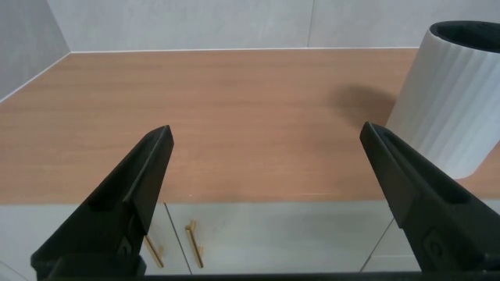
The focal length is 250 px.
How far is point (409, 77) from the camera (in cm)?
36.4
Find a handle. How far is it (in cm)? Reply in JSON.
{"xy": [191, 226], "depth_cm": 41.2}
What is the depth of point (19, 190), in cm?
37.2
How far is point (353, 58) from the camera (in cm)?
75.1
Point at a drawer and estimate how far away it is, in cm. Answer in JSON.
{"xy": [258, 237], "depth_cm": 44.9}
